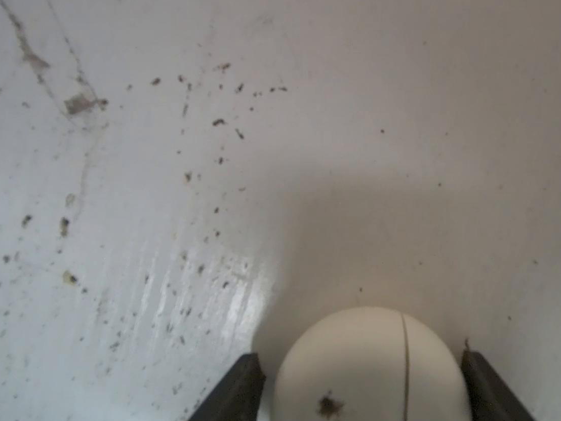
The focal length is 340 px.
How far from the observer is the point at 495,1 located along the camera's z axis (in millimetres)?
73

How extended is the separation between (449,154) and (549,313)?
2.01 inches

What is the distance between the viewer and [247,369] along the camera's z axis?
9.4 centimetres

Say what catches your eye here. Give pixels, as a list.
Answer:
- closed round white charging case (370, 402)

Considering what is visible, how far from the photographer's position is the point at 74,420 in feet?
0.40

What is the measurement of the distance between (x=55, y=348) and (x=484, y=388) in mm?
116

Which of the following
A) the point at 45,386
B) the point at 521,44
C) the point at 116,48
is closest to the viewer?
the point at 521,44

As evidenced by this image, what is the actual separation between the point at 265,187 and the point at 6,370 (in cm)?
8.9

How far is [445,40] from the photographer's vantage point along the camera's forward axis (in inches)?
3.06

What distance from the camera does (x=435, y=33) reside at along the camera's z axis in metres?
0.08

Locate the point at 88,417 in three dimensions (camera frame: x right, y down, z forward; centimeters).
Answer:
(-5.2, 5.5, 11.9)

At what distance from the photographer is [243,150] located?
95 mm

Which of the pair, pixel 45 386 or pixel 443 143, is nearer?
pixel 443 143

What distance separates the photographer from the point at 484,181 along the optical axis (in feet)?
0.27

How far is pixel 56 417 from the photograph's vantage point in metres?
0.12

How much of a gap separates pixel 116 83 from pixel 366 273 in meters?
0.08

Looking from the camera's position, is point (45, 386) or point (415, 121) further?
point (45, 386)

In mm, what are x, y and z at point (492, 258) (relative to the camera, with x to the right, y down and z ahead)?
(58, 13, 85)
